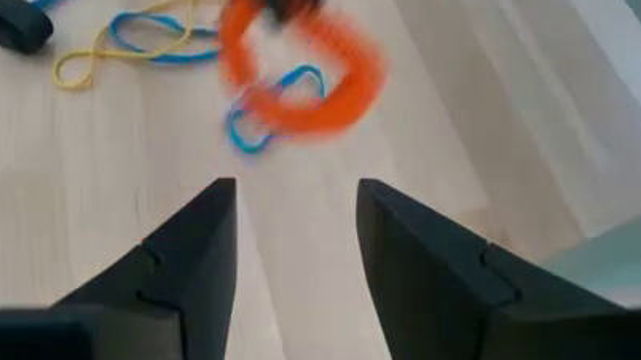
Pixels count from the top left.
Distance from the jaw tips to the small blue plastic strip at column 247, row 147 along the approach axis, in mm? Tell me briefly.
Close to 174 millimetres.

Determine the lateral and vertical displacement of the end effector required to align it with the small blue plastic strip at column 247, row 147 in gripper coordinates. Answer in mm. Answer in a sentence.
You'd move 14 millimetres to the left and 65 millimetres down.

